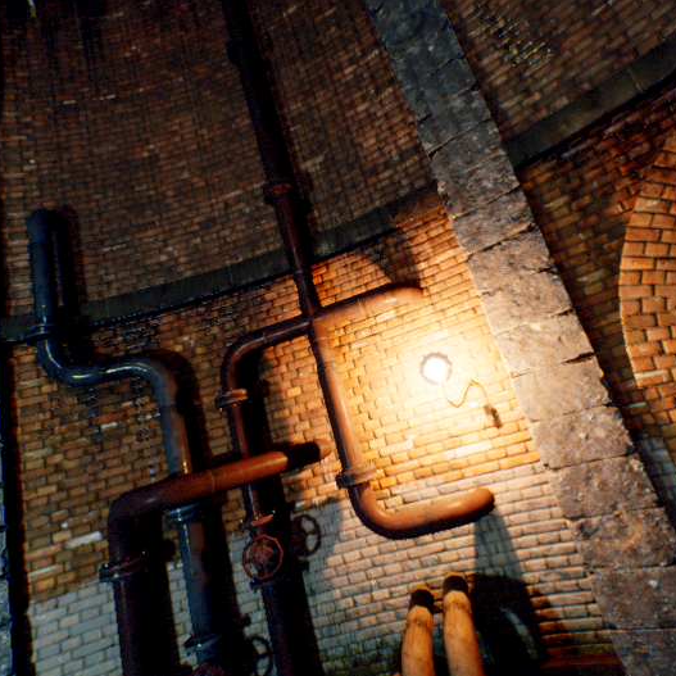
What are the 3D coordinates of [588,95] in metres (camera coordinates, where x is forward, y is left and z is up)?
(3.30, -2.11, 2.04)

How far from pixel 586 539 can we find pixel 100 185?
624 centimetres

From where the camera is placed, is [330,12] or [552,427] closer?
[552,427]

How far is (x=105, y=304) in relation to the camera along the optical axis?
15.2ft

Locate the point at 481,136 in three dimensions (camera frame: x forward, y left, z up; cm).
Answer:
(372, -135, 189)

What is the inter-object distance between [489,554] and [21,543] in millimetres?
4312

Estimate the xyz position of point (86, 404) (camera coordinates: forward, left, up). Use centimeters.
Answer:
(445, 262, -69)

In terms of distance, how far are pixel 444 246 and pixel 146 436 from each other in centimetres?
362

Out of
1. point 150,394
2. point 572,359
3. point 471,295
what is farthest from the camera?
point 150,394

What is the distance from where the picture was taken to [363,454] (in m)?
4.05

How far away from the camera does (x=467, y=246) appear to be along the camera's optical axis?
3722mm

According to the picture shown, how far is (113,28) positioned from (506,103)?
549 centimetres

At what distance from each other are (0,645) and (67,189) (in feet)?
15.2

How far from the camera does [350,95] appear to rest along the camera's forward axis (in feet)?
15.3

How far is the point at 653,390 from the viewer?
2.99 m

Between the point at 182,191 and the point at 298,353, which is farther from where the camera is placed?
the point at 182,191

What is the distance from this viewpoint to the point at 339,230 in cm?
439

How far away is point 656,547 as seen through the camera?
2.88 meters

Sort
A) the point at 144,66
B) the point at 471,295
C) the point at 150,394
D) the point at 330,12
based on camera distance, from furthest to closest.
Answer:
the point at 144,66, the point at 330,12, the point at 150,394, the point at 471,295

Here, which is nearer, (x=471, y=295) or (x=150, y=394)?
(x=471, y=295)

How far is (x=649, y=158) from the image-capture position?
10.2 ft

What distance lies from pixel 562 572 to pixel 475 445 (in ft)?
3.82

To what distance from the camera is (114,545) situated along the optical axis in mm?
3757
